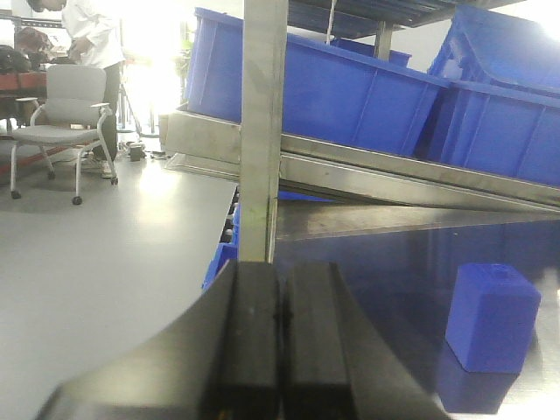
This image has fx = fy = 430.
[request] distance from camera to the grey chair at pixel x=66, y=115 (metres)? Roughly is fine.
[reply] 2.72 m
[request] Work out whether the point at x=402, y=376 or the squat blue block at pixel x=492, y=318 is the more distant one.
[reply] The squat blue block at pixel x=492, y=318
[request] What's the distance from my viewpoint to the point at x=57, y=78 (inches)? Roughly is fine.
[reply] 105 in
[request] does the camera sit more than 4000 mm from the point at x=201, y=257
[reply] No
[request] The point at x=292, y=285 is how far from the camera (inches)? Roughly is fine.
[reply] 4 in
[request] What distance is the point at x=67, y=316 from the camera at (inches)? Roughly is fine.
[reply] 57 in
